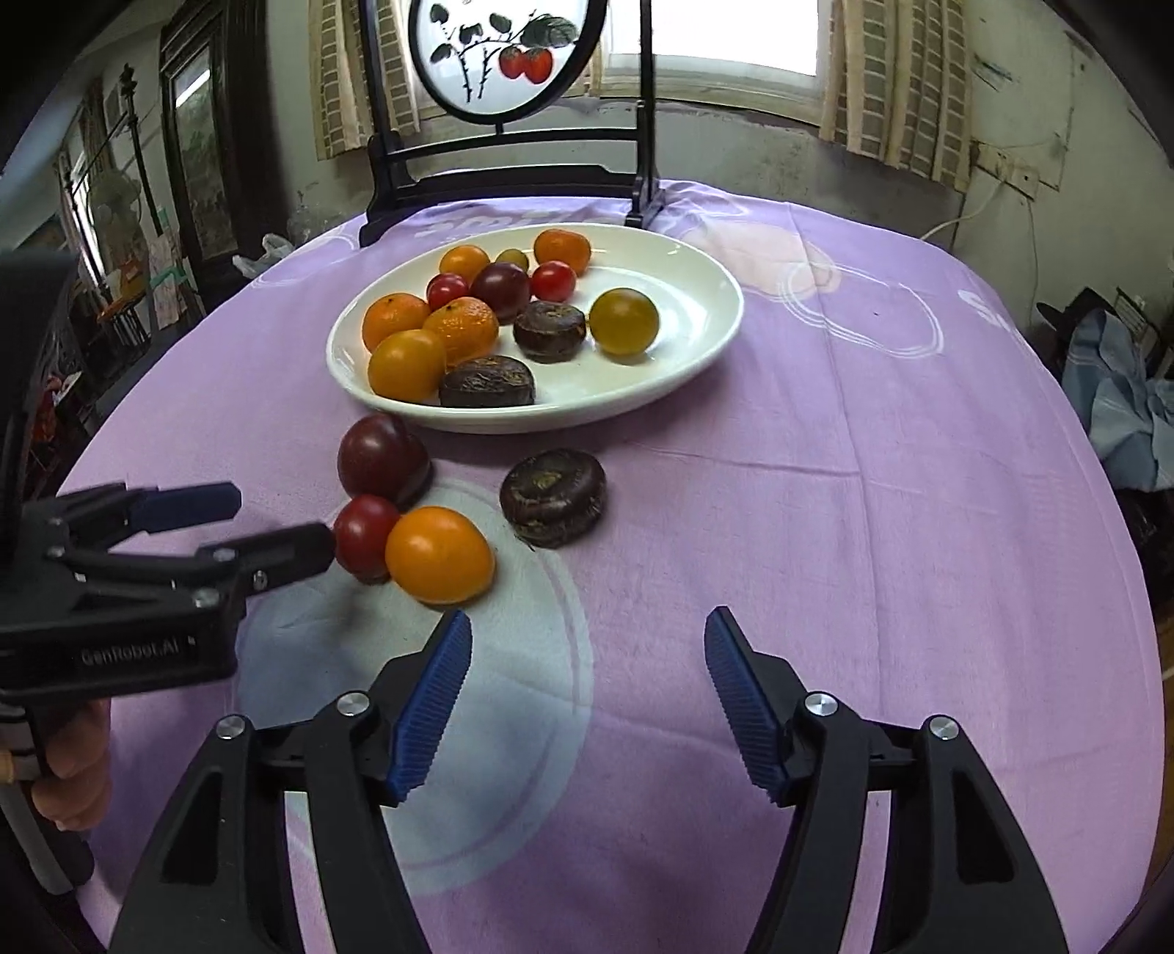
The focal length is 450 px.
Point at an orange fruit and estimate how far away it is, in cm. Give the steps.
Position in the image: (438, 555)
Edges: (440, 507), (440, 604)
Apparent span = 604 - 507 = 97 px
Physical span ≈ 3.4 cm
Distance from the camera = focal length * physical span / apparent span = 450 * 3.4 / 97 = 15.8 cm
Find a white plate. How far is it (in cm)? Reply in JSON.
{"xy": [695, 293], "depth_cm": 27.3}
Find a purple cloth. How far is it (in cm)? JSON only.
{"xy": [878, 478], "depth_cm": 18.9}
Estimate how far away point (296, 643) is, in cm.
14.9
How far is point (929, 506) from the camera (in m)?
0.18
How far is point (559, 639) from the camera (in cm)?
15.3
